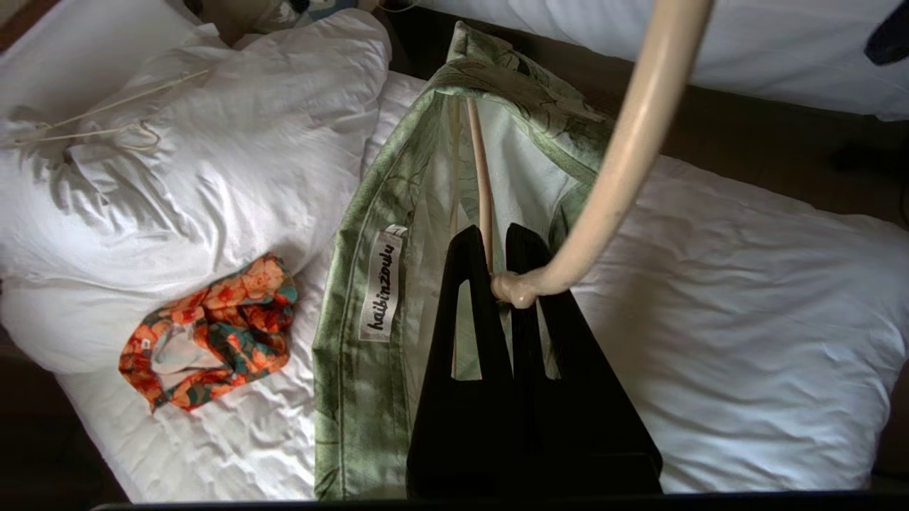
Prompt: I'd like to know the width of the orange patterned garment at pixel (207, 341).
Response: 22.6 cm

Prompt: What is the depth value of the orange patterned garment at pixel (207, 341)?
Response: 91.9 cm

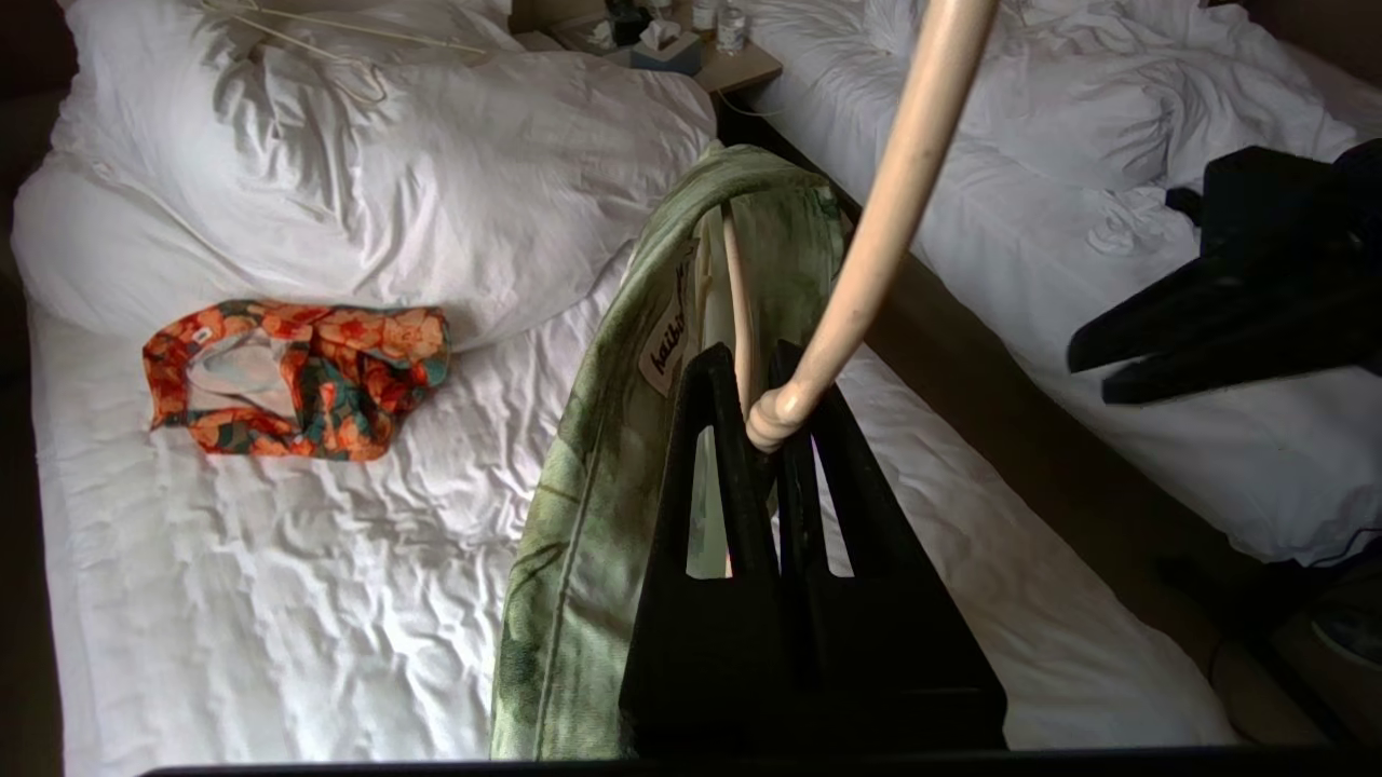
Prompt: I'd like to know the width of the orange garment at pixel (297, 379).
Response: 22.5 cm

Prompt: What is the depth value of the orange garment at pixel (297, 379)?
Response: 96.3 cm

